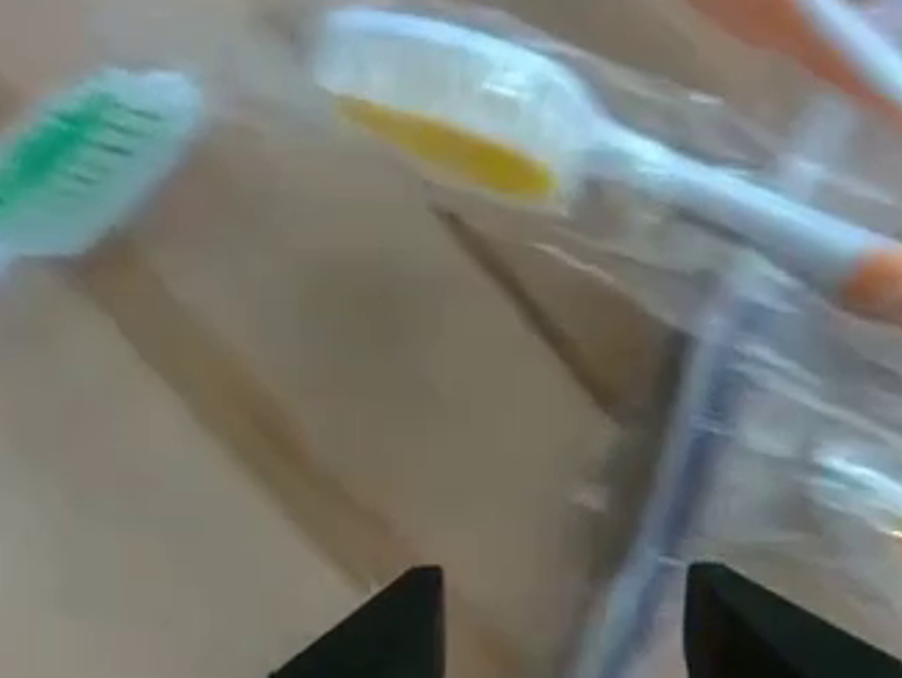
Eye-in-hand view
Up or down in image to aim the fingers at the green-bristled toothbrush:
up
